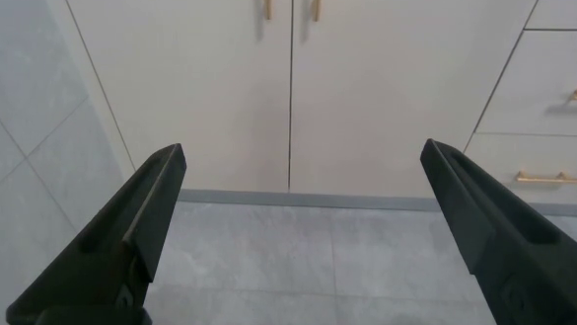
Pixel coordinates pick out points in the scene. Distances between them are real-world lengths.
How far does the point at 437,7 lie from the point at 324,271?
0.659 m

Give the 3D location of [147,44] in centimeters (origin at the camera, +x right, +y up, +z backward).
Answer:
(-27.7, 23.1, -62.8)

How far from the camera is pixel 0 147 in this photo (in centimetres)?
49.6

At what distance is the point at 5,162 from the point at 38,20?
25.9cm

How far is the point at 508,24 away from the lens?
1.914 feet

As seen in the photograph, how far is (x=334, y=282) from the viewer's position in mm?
844

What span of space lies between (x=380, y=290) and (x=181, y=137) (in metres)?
0.635

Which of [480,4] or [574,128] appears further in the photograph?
[574,128]

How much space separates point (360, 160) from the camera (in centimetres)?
82.3

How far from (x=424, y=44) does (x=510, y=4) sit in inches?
5.78

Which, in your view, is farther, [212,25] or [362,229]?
[362,229]

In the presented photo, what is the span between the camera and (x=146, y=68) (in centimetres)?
66.2

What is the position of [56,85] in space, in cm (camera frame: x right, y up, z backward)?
(-44.9, 14.9, -61.1)

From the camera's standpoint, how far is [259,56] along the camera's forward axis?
25.26 inches

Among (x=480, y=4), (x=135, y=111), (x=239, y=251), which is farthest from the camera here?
(x=239, y=251)

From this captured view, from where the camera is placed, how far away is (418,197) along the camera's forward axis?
2.974 feet

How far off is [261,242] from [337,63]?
0.542 meters

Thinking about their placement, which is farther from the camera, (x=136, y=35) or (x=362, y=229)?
(x=362, y=229)

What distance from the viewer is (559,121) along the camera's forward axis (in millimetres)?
732

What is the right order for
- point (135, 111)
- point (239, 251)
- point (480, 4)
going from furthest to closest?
1. point (239, 251)
2. point (135, 111)
3. point (480, 4)

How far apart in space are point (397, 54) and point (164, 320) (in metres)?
0.791

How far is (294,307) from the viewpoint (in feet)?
2.603

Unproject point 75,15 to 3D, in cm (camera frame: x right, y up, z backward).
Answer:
(-39.9, 27.6, -59.2)
